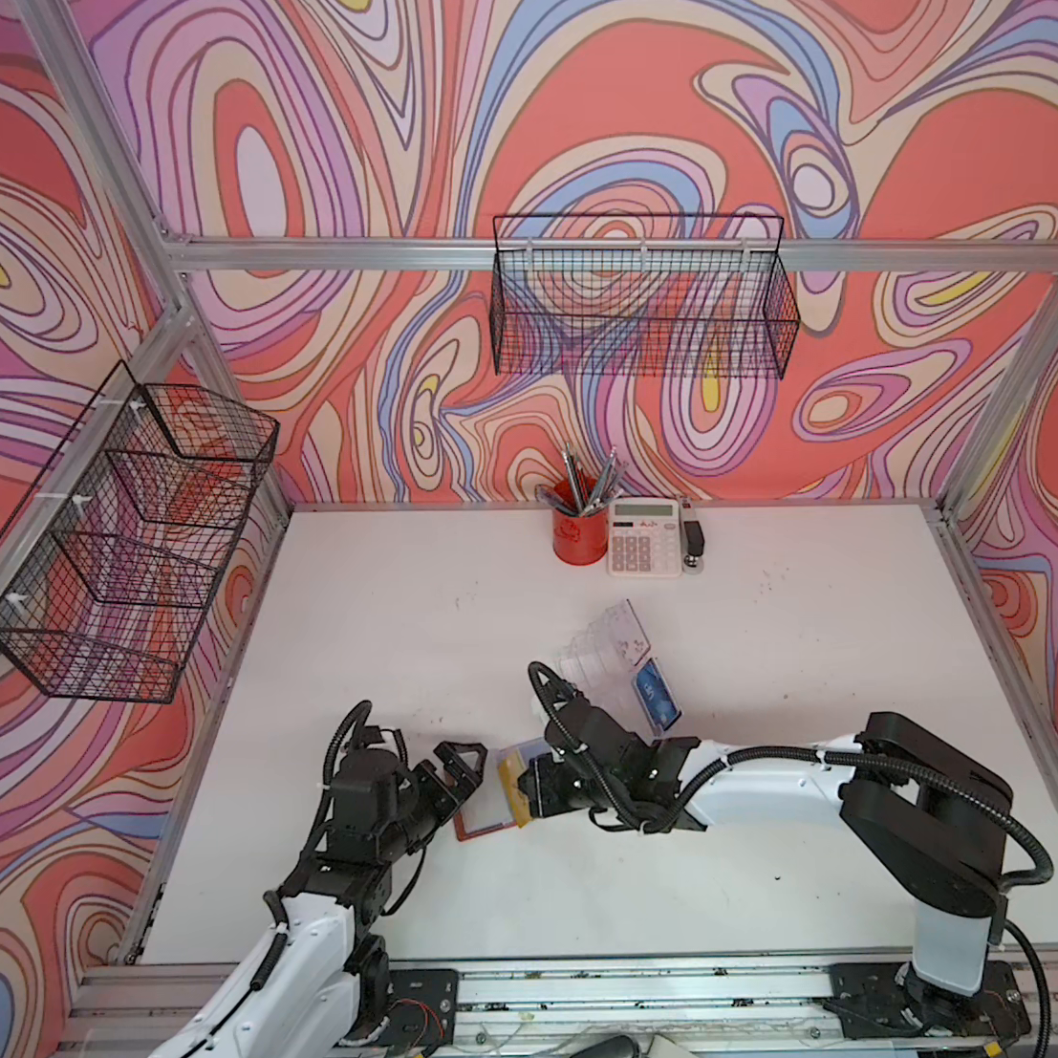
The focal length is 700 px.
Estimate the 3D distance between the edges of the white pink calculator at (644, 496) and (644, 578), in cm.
16.6
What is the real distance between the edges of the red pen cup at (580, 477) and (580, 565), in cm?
14.4
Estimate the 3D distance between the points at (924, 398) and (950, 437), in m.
0.102
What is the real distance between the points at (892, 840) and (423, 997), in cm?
53.7
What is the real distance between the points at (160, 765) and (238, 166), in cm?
76.5
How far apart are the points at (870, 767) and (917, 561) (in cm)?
75.4
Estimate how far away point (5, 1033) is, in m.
0.660
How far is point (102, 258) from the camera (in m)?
0.829
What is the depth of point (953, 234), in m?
0.939
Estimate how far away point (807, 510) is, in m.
1.253
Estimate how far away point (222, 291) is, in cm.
97.6
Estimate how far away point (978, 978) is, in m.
0.615
